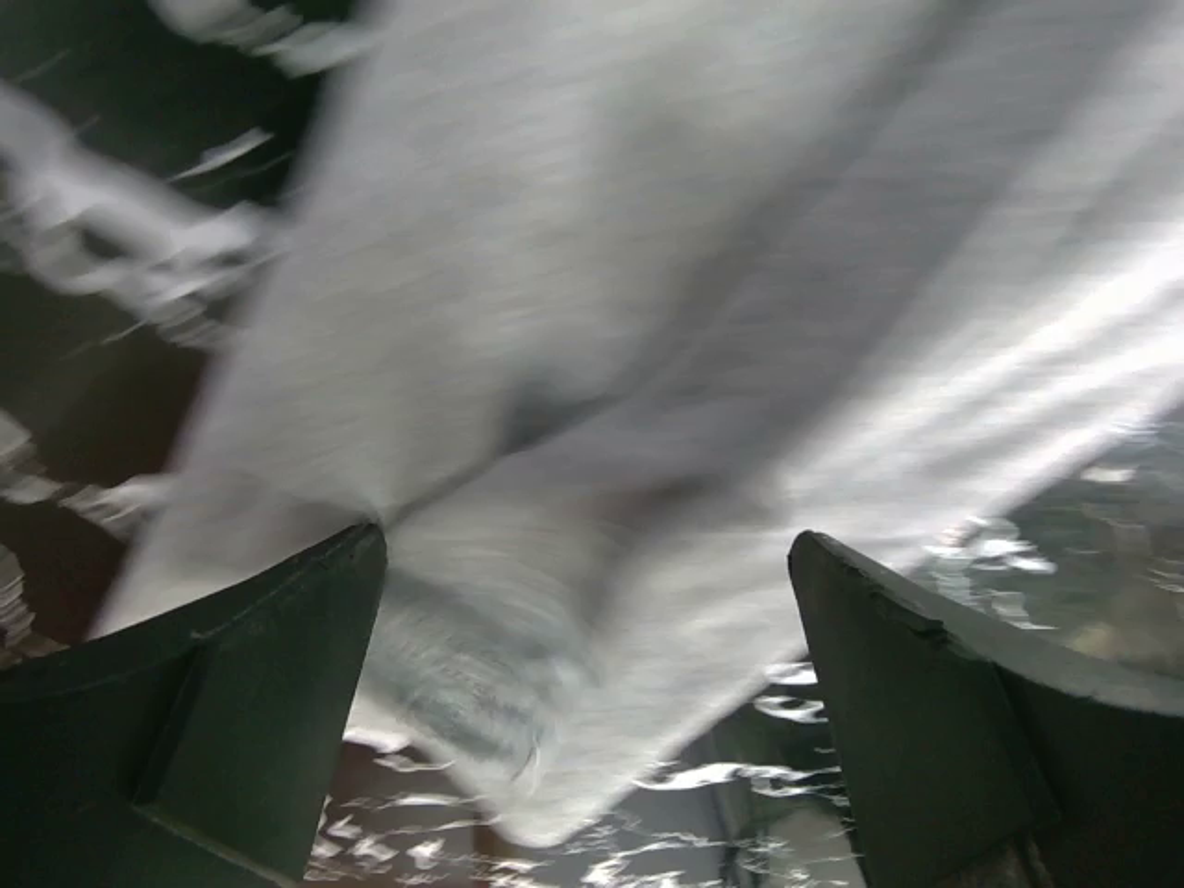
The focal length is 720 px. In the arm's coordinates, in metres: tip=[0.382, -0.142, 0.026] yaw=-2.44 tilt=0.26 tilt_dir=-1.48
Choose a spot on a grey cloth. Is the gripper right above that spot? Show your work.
Grey cloth: at (655, 287)
Going straight down, the gripper lands at: (579, 512)
Gap right in the picture ≈ 0.014 m
Gap up in the picture ≈ 0.052 m
Picture right, in the arm's axes = (cos(yaw), sin(yaw)) = (cos(-2.44), sin(-2.44)) = (-0.764, -0.645)
Picture up, in the arm's axes = (-sin(yaw), cos(yaw)) = (0.645, -0.764)
Move = gap right × picture right + gap up × picture up = 0.014 × (-0.764, -0.645) + 0.052 × (0.645, -0.764) = (0.023, -0.049) m
Target = tip + move = (0.382, -0.142) + (0.023, -0.049) = (0.405, -0.191) m
Length of the move = √(0.023² + (-0.049)²) = 0.054 m
Lined up (within 0.02 m)? 0.054 ≥ 0.02, so no
